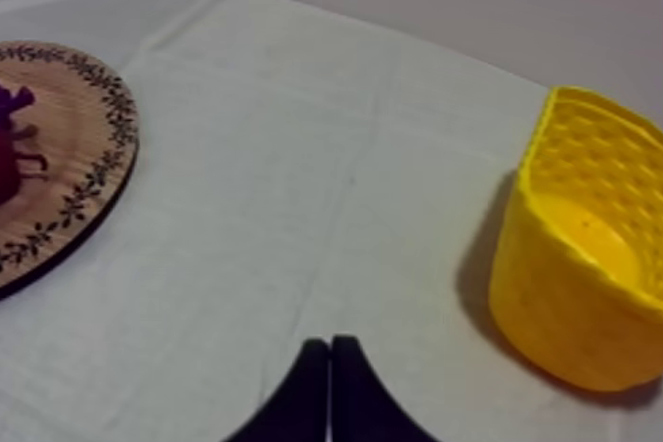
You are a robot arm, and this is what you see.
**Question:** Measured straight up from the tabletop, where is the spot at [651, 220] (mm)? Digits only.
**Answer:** 42

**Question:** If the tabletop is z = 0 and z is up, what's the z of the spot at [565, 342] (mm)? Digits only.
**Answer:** 45

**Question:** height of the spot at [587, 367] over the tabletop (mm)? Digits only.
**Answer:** 35

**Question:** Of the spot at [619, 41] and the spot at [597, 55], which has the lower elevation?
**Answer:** spot at [597, 55]

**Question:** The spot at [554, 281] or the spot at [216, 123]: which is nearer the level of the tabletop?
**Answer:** spot at [216, 123]

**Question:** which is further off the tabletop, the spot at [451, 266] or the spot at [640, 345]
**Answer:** spot at [640, 345]

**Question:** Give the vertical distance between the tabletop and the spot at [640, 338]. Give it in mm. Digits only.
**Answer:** 81

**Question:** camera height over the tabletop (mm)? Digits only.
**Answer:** 258

